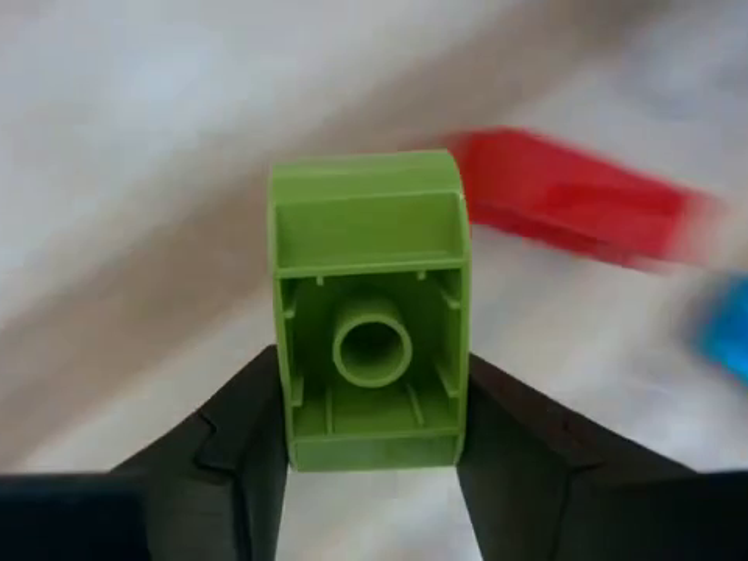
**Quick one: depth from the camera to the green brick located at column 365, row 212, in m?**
0.081m.

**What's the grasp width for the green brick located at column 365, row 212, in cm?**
Maybe 3.1cm.

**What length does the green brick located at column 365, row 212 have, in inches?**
Maybe 2.2in.

